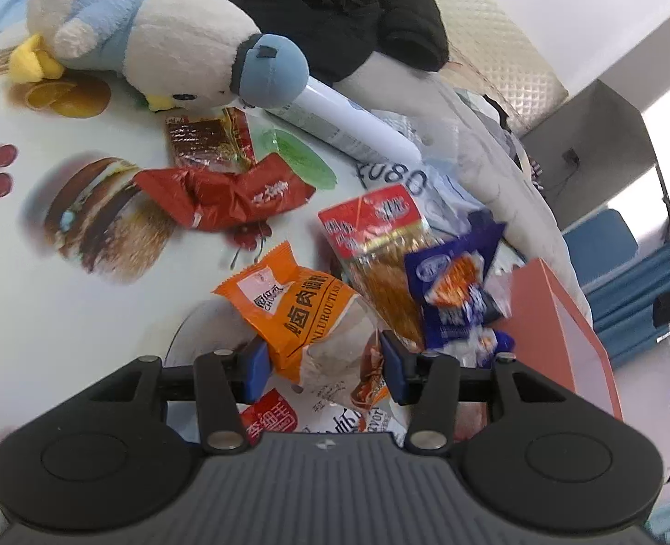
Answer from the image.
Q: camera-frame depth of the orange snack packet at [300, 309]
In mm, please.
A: 157
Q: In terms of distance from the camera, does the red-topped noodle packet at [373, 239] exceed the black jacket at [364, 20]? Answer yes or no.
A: no
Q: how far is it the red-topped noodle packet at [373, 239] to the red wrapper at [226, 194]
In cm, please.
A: 13.1
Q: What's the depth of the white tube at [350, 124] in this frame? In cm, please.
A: 35.6
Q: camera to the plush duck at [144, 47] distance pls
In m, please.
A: 0.178
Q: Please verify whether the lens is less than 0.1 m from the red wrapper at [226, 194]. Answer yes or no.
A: no
